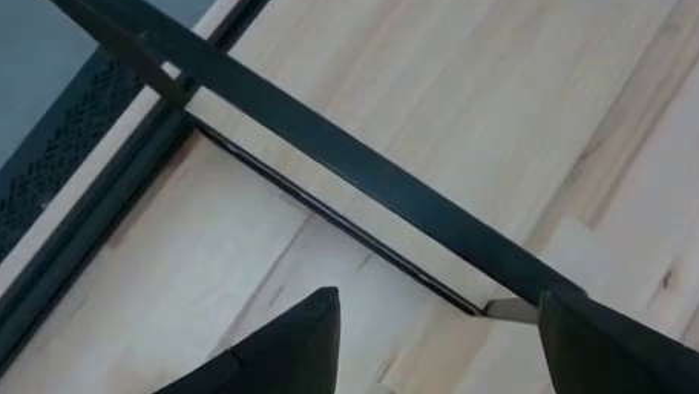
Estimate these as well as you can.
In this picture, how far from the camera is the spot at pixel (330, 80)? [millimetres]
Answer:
Approx. 285 millimeters.
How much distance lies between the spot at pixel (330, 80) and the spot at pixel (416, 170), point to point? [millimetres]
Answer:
Approx. 71 millimeters.
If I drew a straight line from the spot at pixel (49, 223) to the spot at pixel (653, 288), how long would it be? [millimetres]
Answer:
Approx. 368 millimeters.
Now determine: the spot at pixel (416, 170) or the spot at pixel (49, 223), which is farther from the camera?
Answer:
The spot at pixel (49, 223).
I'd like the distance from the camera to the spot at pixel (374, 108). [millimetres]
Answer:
Approx. 279 millimeters.
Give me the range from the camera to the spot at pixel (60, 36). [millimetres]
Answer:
Approx. 1339 millimeters.
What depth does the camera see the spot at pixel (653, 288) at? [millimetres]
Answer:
Approx. 284 millimeters.
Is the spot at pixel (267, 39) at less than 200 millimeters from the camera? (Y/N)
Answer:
N.
